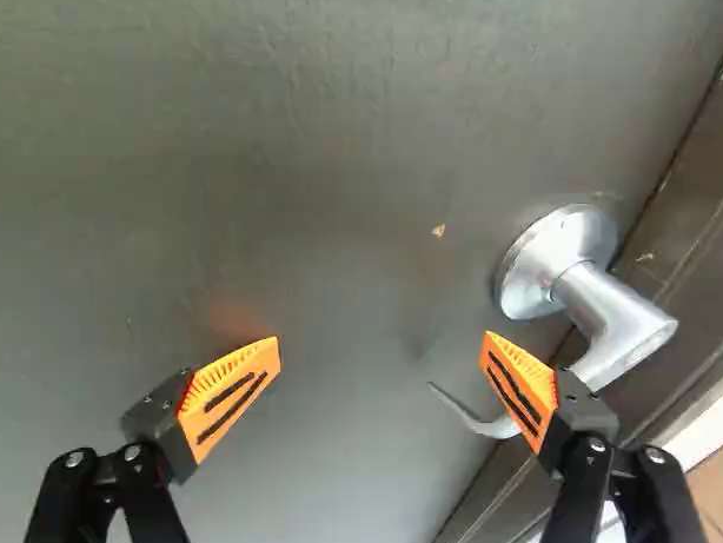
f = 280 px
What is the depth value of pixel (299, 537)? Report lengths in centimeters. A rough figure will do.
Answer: ~33 cm
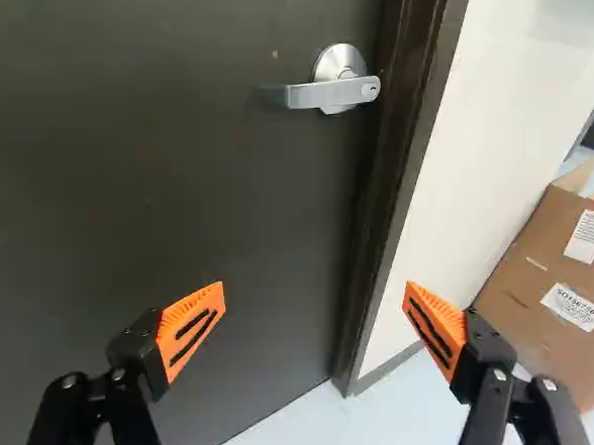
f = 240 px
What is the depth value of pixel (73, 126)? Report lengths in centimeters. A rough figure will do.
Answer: ~26 cm
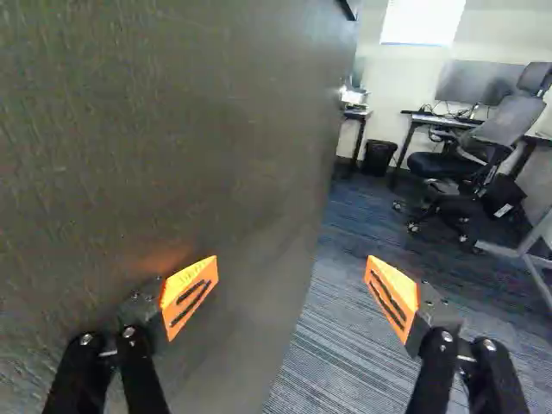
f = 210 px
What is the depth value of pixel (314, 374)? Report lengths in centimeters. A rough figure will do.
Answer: ~84 cm
